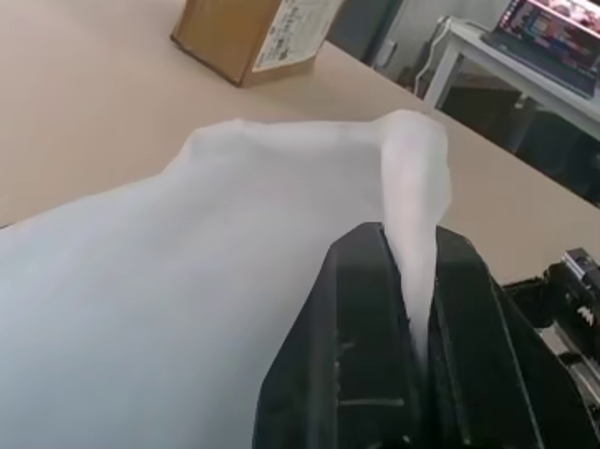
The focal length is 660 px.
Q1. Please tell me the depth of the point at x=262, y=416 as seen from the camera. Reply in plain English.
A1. From the viewpoint of this photo, the point at x=262, y=416 is 0.064 m away.

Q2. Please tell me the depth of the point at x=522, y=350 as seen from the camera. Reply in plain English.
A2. From the viewpoint of this photo, the point at x=522, y=350 is 0.065 m away.

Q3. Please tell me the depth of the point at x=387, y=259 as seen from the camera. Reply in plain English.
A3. From the viewpoint of this photo, the point at x=387, y=259 is 0.077 m away.

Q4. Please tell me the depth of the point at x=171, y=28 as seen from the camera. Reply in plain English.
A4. From the viewpoint of this photo, the point at x=171, y=28 is 0.541 m away.

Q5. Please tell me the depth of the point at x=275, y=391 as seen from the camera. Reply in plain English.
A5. From the viewpoint of this photo, the point at x=275, y=391 is 0.065 m away.

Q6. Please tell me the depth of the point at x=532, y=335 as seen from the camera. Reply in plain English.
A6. From the viewpoint of this photo, the point at x=532, y=335 is 0.067 m away.

